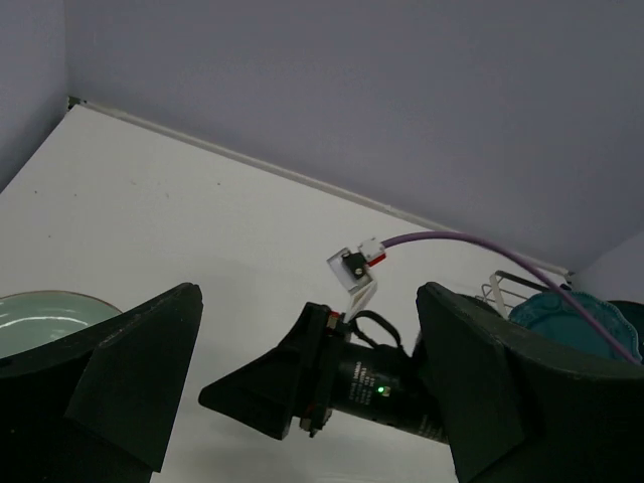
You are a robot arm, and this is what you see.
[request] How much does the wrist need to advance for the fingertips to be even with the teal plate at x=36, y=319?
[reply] 11.2 cm.
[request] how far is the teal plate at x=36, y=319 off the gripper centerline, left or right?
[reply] Left 28.8 cm.
